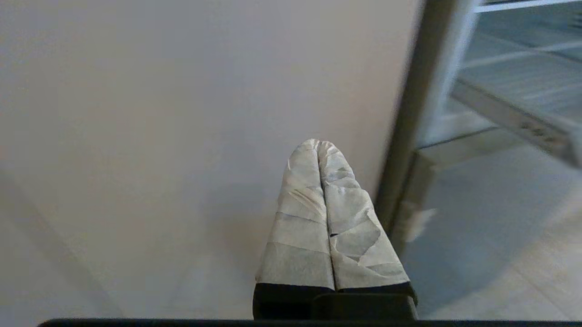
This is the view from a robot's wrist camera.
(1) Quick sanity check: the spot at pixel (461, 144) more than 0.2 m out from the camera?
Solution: Yes.
